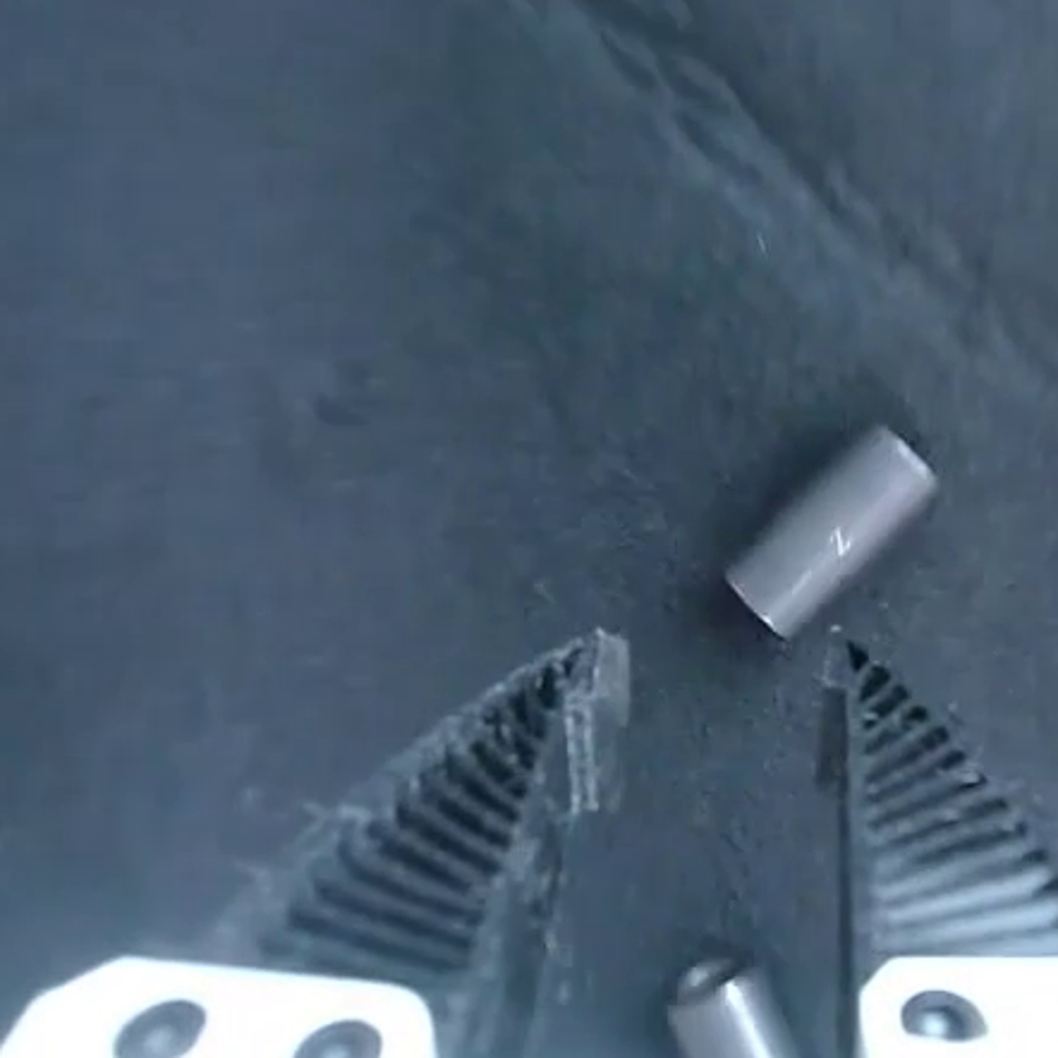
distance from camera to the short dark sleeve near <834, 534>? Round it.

7 inches

